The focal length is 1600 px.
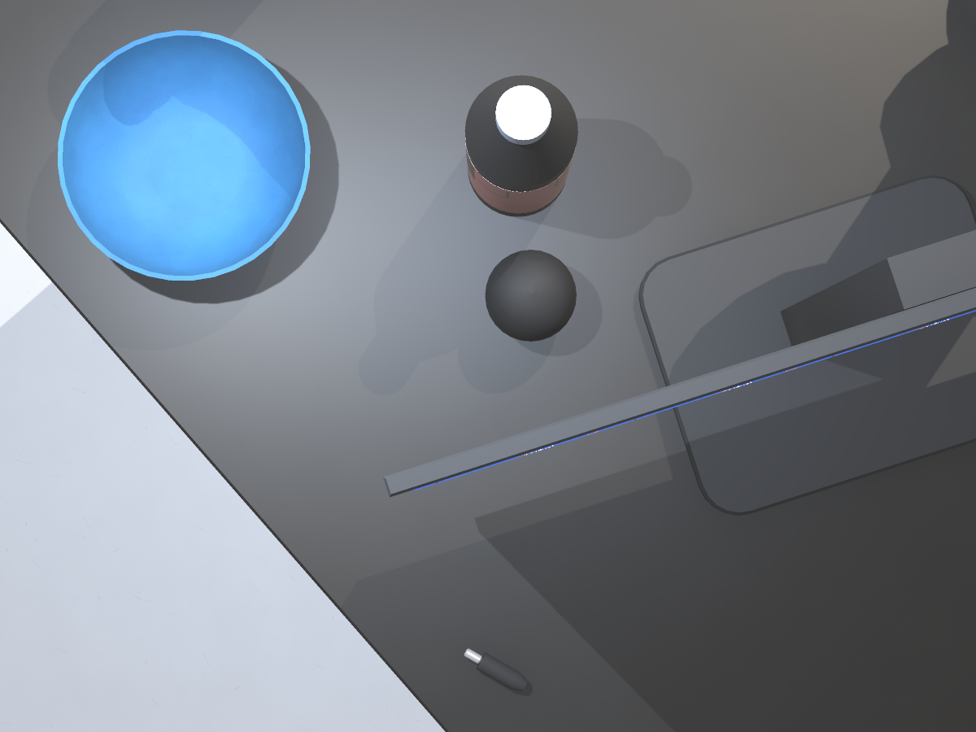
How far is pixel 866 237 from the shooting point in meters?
1.01

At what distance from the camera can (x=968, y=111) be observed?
102.7 centimetres

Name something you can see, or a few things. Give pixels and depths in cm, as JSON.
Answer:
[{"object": "ball", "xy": [530, 295], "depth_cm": 96.3}, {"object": "bottle", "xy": [520, 145], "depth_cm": 88.1}]

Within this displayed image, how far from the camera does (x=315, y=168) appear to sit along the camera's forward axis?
1.02m

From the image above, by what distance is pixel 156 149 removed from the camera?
1.02m

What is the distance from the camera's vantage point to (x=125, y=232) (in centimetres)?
100.1

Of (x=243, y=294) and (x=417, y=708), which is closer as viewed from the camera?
(x=243, y=294)

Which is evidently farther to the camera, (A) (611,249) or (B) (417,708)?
(B) (417,708)

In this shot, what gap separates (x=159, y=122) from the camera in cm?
102.1

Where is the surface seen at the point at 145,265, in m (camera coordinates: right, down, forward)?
(-0.210, -0.062, 0.982)

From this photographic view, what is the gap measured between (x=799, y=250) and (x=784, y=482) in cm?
14.7

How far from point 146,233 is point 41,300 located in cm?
71.2

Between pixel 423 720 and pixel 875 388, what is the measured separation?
2.614 feet

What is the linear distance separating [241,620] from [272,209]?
75.5 centimetres

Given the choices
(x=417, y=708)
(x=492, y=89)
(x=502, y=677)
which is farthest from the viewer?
(x=417, y=708)

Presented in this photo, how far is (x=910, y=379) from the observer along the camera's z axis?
1.01 m

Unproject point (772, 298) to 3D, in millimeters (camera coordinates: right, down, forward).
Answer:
(180, -43, 1010)

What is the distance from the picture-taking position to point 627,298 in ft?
3.35
